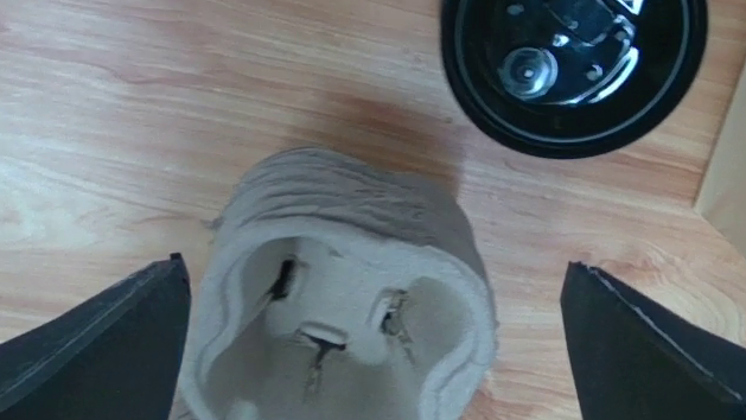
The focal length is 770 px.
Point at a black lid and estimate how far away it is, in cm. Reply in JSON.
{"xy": [573, 16], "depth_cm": 26.7}
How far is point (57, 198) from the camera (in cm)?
36.0
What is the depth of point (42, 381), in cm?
8.7
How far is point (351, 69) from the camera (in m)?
0.34
